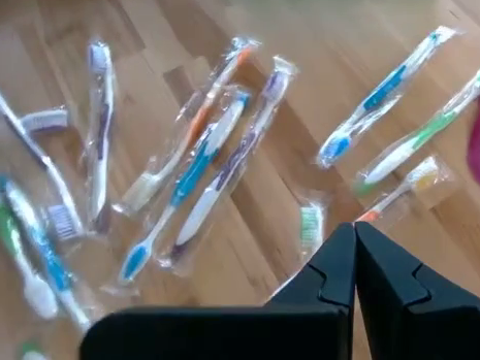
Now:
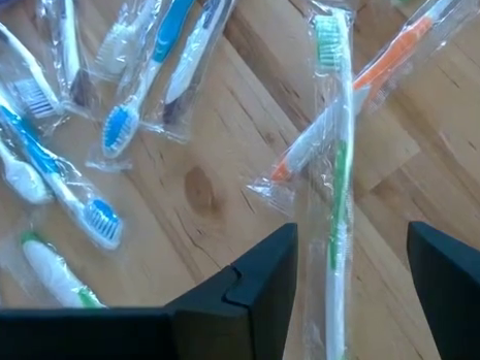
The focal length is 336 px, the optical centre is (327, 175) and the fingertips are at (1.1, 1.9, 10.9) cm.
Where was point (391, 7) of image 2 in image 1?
[352, 198]
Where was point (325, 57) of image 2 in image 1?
[306, 236]
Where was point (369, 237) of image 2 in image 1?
out of view
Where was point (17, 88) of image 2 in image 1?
[49, 213]
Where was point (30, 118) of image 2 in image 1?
[56, 240]
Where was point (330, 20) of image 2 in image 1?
[311, 211]
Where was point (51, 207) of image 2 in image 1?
[60, 325]
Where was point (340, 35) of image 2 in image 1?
[317, 223]
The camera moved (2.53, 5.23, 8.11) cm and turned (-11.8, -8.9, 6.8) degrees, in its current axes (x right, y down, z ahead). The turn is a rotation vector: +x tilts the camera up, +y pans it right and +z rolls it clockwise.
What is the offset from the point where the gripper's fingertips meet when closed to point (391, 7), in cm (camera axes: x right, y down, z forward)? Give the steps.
Same point in image 1: (352, 198)
Lens distortion: small
Without the rotation = (352, 198) rotated by (11.8, 8.9, -6.8) degrees = (404, 122)
Shift in y = 122 - 7 = 115 px
Pixels from centre = 122 - 175 = -53 px
Depth = (focal length · move down - pixels from centre · move ahead) / shift = (336 · 5.23 - (-53) · 8.11) / 115 = (1757.28 - (-429.83)) / 115 = 2187.11 / 115 = 19.0 cm
Right of the camera = (x - centre x) · depth / focal length = (391 - 327) · 19.0 / 336 = 3.6 cm
Down from the camera = (y - centre y) · depth / focal length = (7 - 175) · 19.0 / 336 = -9.5 cm
Offset = (right, down, depth) - fingertips = (3.6, -9.5, 19.0) - (1.1, 1.9, 10.9) = (2.5, -11.4, 8.1) cm
Between the fingers? no
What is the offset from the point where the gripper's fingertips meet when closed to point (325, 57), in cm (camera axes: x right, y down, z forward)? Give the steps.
Same point in image 1: (306, 236)
Lens distortion: small
Without the rotation = (306, 236) rotated by (11.8, 8.9, -6.8) degrees = (361, 165)
Shift in y = 165 - 57 = 108 px
Pixels from centre = 165 - 175 = -10 px
Depth = (focal length · move down - pixels from centre · move ahead) / shift = (336 · 5.23 - (-10) · 8.11) / 108 = (1757.28 - (-81.1)) / 108 = 1838.38 / 108 = 17.0 cm
Right of the camera = (x - centre x) · depth / focal length = (325 - 327) · 17.0 / 336 = -0.1 cm
Down from the camera = (y - centre y) · depth / focal length = (57 - 175) · 17.0 / 336 = -6.0 cm
Offset = (right, down, depth) - fingertips = (-0.1, -6.0, 17.0) - (1.1, 1.9, 10.9) = (-1.2, -7.9, 6.1) cm
Between the fingers? no
